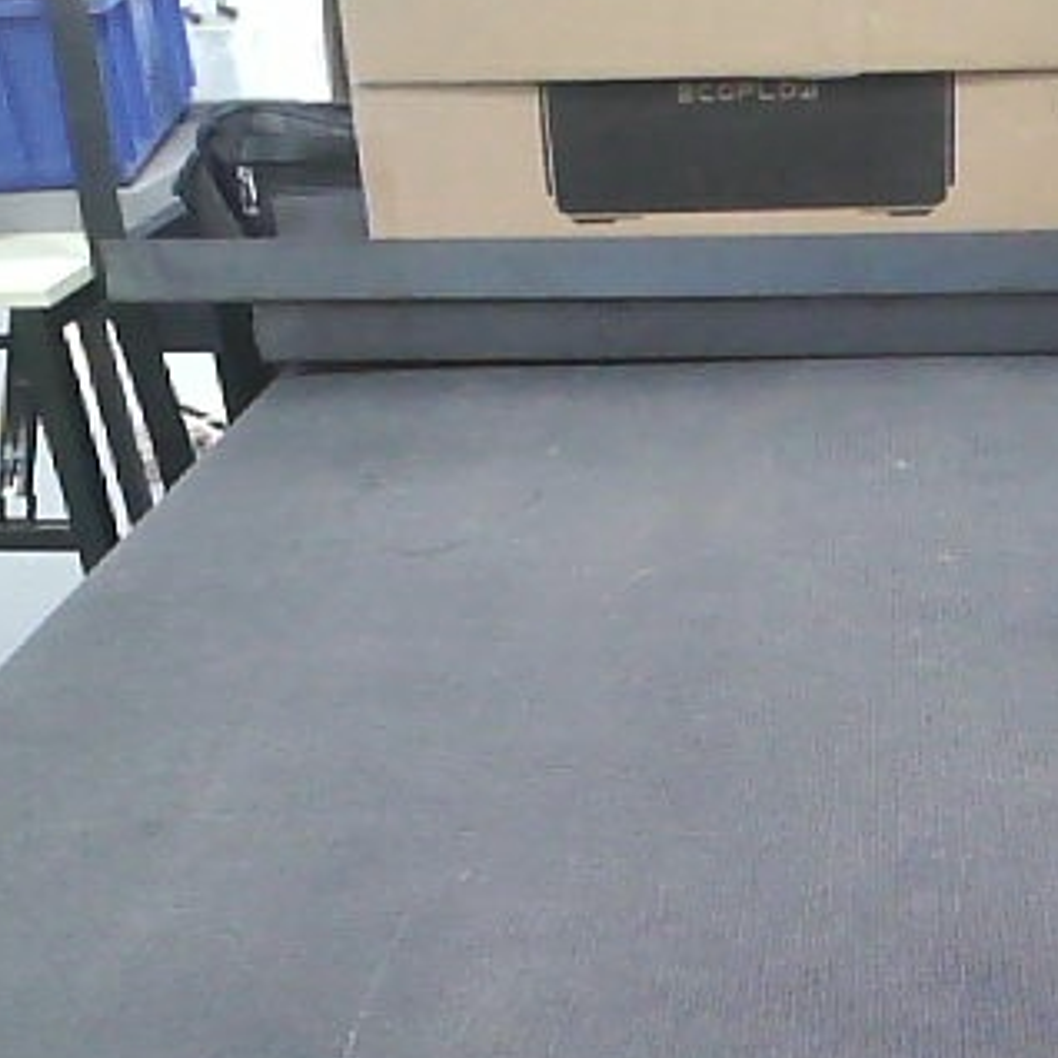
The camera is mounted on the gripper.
**gripper aperture needed for the black label at pixel 630,144, in centimeters? Digits only.**
7.2

**Whats the length of the black label at pixel 630,144
[centimeters] Digits only.**
24.5

